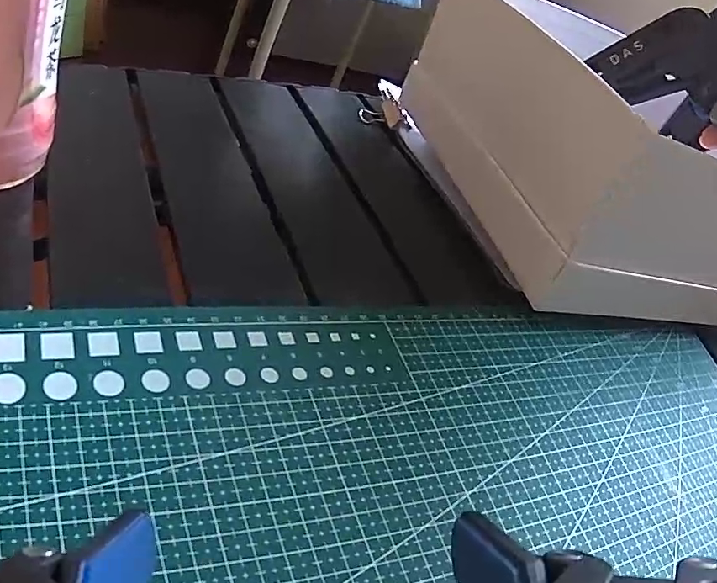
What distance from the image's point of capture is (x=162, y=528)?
0.176 meters

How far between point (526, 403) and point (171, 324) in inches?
6.39

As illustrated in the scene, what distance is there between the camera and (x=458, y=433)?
0.825 feet

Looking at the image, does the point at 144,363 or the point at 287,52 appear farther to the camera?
the point at 287,52

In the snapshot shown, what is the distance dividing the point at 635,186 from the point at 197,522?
23.5 cm

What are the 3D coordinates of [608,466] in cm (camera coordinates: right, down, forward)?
(12.0, 7.9, 27.0)

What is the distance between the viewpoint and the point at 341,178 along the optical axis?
37.0cm

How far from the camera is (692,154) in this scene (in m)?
0.261

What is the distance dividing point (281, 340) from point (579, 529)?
14.8 centimetres

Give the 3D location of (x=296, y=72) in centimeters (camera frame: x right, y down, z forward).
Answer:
(-15.9, -59.8, 162.1)

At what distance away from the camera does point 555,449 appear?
265 mm

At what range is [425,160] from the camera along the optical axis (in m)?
0.419

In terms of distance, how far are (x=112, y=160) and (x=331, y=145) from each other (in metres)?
0.146

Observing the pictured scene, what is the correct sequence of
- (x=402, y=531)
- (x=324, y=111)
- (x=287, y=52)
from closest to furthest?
1. (x=402, y=531)
2. (x=324, y=111)
3. (x=287, y=52)

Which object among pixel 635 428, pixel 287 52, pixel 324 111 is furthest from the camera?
pixel 287 52

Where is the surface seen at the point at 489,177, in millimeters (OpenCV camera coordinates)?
(76, -67, 354)

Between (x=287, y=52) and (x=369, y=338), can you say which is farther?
(x=287, y=52)

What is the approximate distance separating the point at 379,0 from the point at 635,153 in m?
1.007

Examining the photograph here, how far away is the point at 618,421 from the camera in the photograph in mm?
297

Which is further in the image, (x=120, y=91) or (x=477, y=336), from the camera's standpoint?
(x=120, y=91)

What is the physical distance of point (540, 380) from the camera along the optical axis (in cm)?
29.6

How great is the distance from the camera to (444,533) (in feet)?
0.698

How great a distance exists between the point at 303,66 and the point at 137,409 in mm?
1598
